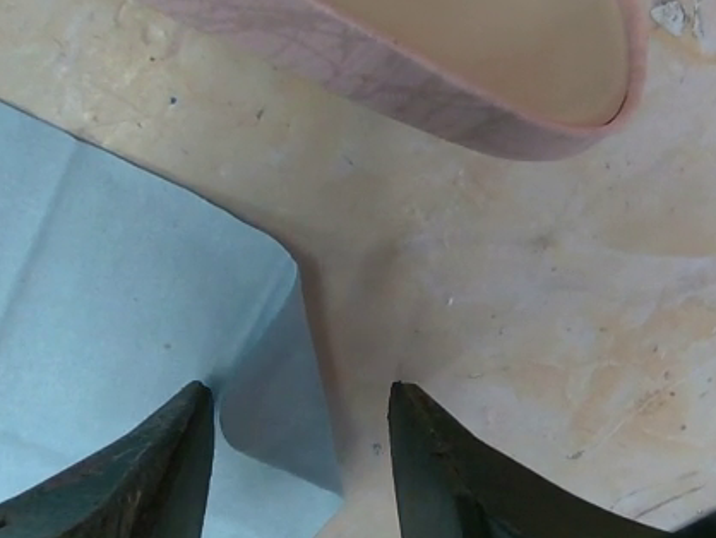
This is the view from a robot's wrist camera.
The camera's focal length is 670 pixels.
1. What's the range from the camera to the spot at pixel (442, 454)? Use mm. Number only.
100
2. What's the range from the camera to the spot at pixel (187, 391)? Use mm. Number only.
135
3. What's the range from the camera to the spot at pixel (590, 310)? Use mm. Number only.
155
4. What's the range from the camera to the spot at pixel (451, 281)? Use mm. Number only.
148
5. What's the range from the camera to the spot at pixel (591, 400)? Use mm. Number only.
163
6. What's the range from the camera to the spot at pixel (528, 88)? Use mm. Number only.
90
